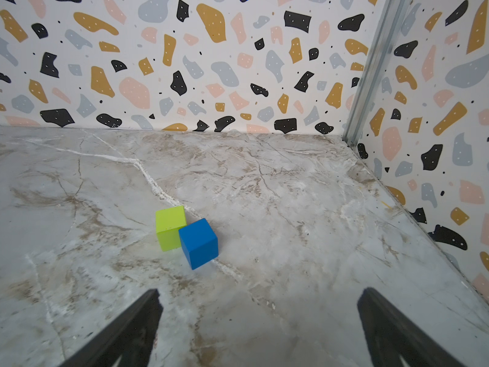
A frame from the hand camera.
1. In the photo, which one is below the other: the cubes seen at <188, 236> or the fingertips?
In the photo, the fingertips are below the cubes seen at <188, 236>.
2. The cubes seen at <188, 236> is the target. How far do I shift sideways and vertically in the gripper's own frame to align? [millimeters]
The gripper should go 69 mm left and 50 mm down.
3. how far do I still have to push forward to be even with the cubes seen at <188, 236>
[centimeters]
Around 9.8 cm to go.
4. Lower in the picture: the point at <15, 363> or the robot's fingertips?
The point at <15, 363> is lower in the picture.
